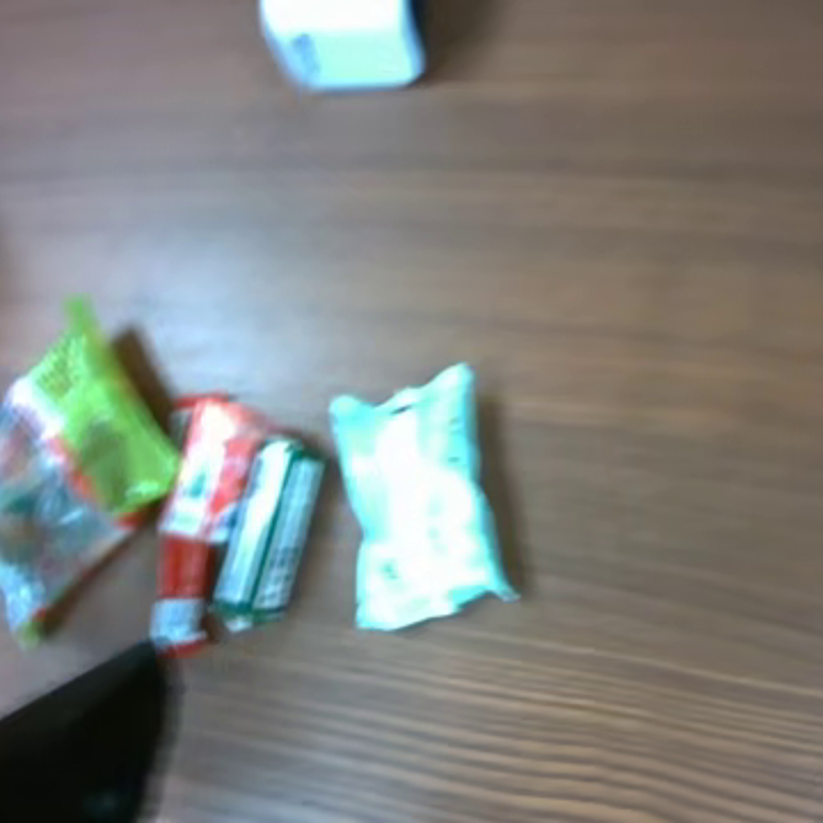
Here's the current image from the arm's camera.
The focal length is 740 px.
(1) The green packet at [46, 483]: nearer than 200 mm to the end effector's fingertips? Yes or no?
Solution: no
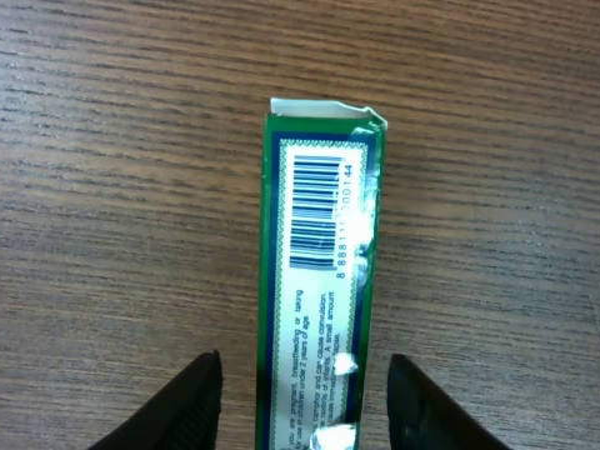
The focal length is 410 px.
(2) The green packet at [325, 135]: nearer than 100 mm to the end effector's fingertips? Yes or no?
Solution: yes
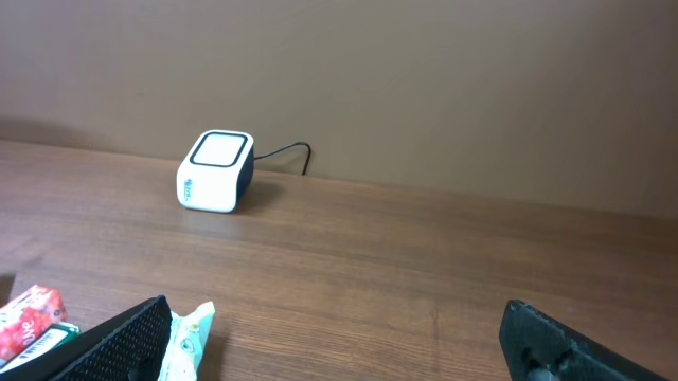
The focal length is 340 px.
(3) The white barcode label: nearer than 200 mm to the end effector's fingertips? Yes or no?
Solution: no
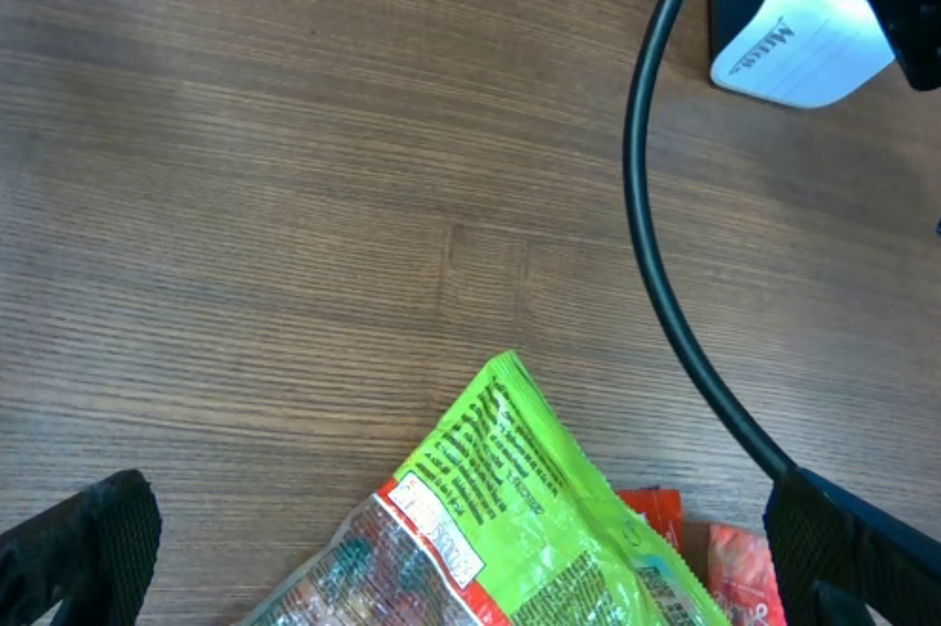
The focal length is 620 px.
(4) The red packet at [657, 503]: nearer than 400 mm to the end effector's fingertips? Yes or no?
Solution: yes
